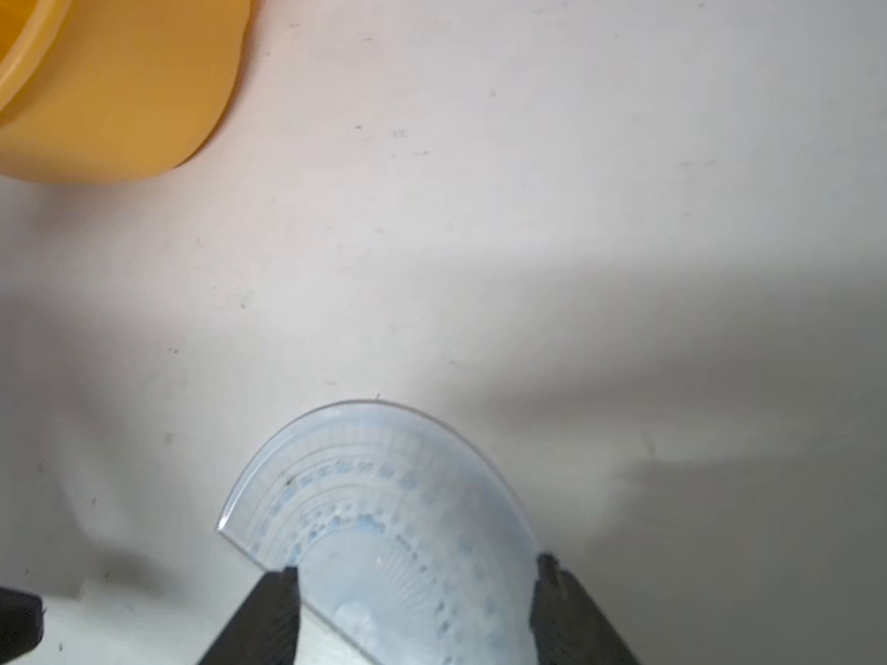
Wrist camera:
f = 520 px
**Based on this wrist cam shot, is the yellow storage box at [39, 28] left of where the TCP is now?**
yes

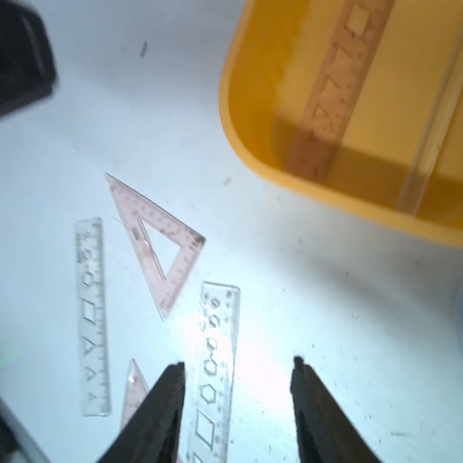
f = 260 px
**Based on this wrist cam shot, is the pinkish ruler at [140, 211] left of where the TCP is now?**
yes

